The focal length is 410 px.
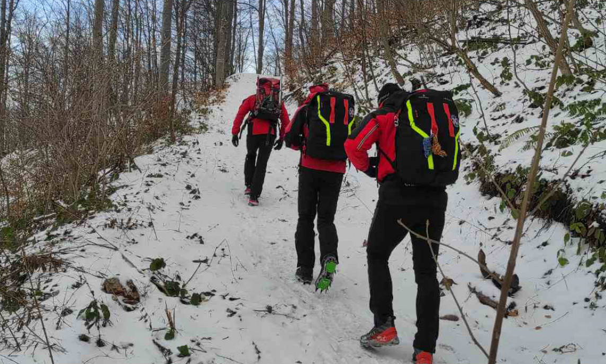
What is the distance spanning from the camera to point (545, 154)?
547 cm

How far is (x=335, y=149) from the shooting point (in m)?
4.21

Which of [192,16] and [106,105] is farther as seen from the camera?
[192,16]

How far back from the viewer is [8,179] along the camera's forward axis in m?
5.98

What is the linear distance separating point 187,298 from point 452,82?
831cm

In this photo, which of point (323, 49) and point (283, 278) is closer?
point (283, 278)

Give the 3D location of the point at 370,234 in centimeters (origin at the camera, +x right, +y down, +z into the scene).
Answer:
(53, 42, 327)

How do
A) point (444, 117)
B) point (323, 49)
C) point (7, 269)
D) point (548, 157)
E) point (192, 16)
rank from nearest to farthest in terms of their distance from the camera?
point (444, 117), point (7, 269), point (548, 157), point (323, 49), point (192, 16)

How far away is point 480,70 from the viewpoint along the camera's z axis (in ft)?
30.5

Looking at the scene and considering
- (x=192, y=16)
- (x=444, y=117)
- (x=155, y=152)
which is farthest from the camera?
(x=192, y=16)

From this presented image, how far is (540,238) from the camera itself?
4.55m

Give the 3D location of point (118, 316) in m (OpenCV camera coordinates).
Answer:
(-1.39, 1.01, 3.05)

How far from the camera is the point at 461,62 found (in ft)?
32.2

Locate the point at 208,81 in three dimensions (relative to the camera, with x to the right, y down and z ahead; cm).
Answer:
(-538, -573, 2328)

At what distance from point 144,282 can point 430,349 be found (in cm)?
240

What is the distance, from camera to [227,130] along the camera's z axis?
12540mm

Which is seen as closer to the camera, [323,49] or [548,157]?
[548,157]

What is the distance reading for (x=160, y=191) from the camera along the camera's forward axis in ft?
20.1

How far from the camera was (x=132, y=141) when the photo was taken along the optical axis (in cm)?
684

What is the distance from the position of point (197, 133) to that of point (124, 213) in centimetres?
653

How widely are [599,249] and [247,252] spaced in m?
3.57

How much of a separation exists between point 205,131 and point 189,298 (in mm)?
8670

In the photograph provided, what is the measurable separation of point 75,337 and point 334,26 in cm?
998
